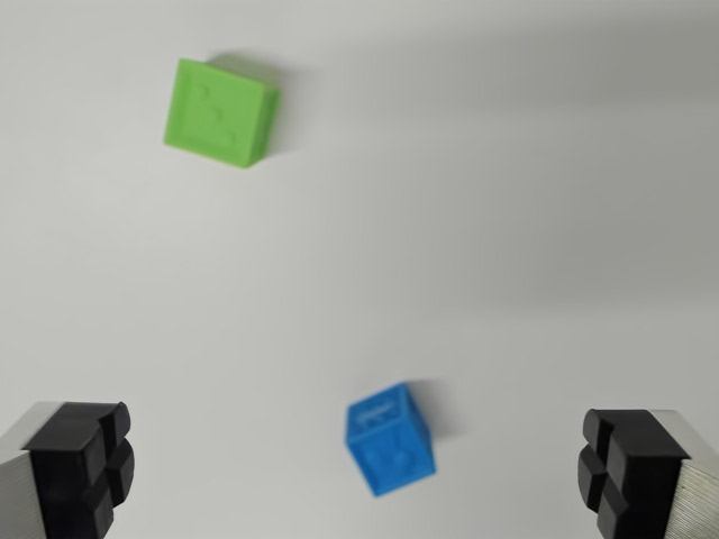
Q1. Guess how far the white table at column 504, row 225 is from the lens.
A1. approximately 0.428 m

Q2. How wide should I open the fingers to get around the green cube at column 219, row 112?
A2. approximately 0.067 m

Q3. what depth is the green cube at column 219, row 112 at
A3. approximately 0.357 m

